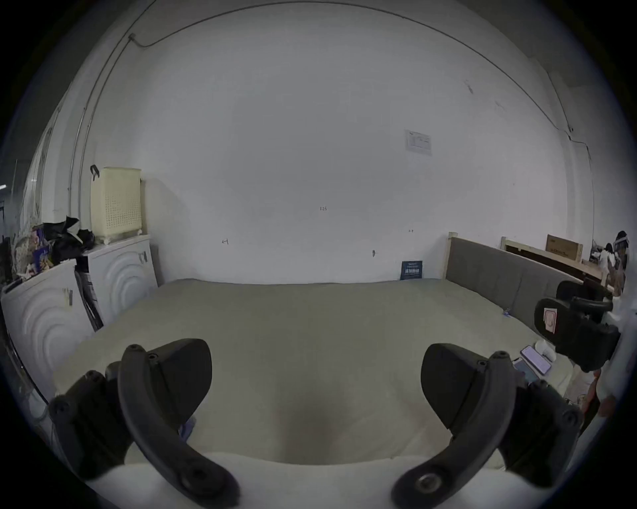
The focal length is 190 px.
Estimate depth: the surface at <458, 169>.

About 107.2 centimeters.

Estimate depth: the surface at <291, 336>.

About 64.9 centimeters.

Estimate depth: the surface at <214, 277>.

About 117.1 centimeters.

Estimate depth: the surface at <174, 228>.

About 108.0 centimeters.

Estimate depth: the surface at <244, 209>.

About 108.7 centimeters.

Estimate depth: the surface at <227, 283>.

About 113.0 centimeters.

